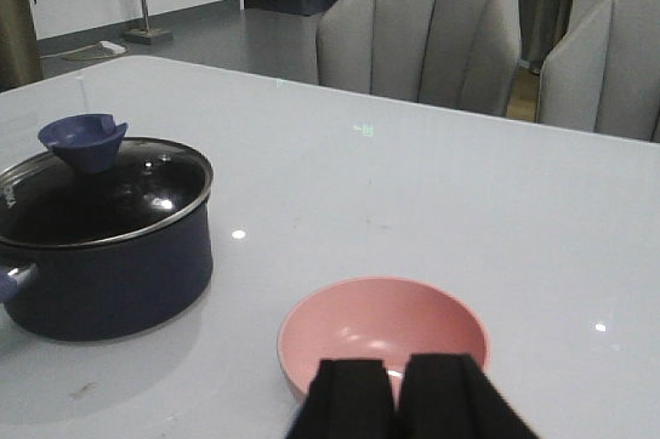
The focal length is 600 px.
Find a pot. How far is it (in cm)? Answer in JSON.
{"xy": [103, 252], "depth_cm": 40.4}
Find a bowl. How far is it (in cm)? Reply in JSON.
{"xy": [387, 319], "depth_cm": 44.1}
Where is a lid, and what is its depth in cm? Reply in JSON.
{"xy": [52, 205], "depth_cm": 43.2}
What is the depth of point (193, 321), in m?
0.474
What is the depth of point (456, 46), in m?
1.350
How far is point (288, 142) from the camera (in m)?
0.800
